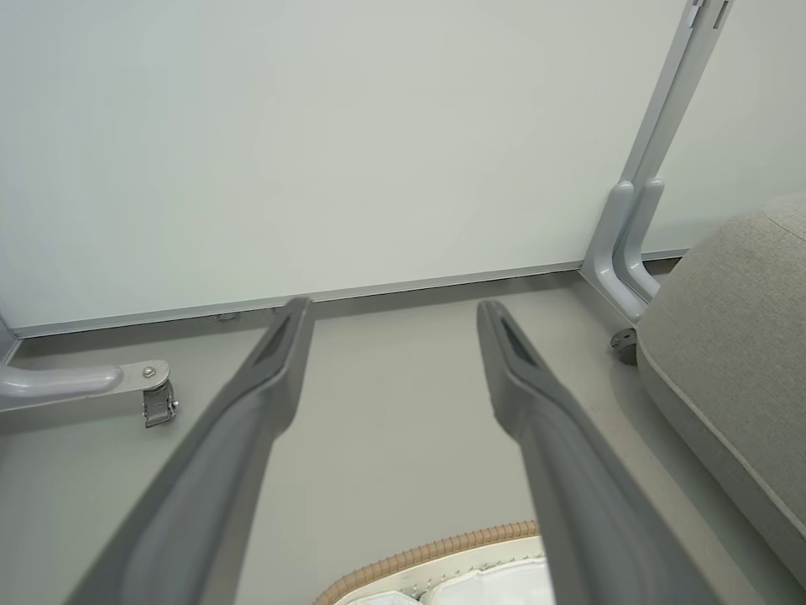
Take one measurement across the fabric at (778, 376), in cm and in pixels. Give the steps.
Actual span ≈ 37.0 cm
Edge pixels: (778, 202), (778, 555)
Apparent span = 555 − 202 = 353 px
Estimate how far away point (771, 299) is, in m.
0.380
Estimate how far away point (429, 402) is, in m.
0.587
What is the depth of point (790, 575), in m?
0.426
